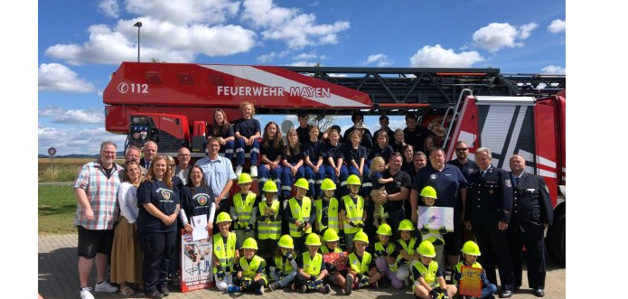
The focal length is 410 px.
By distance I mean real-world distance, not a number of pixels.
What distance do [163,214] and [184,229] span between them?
0.47m

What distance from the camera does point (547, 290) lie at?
5.56m

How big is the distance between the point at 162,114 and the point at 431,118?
17.0 feet

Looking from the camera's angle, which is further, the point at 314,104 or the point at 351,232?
the point at 314,104

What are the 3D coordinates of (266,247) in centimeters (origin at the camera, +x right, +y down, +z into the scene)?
(-68, 138, 576)

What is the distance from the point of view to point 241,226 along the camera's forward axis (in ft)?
18.5

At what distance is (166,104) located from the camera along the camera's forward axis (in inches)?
279

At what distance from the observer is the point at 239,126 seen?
257 inches

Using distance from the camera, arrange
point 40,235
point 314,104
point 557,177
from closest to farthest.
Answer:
point 557,177, point 314,104, point 40,235

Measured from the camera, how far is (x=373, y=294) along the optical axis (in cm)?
526

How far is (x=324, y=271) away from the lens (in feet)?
17.7

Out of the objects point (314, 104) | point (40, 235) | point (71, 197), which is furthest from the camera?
point (71, 197)

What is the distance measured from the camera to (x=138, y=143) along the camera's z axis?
22.1 feet

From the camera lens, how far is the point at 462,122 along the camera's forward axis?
6.58 m

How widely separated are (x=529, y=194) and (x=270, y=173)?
3.55 meters

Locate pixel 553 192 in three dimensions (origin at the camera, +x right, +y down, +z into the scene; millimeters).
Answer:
(3651, 660, 6346)

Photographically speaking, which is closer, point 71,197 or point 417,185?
point 417,185

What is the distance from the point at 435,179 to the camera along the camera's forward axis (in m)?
5.52

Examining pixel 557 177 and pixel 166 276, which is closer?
pixel 166 276

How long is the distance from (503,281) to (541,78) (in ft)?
14.9

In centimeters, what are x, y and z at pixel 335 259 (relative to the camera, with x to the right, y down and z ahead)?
(29, 149, 555)

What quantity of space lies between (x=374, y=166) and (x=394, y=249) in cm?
118

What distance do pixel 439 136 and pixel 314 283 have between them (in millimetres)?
3646
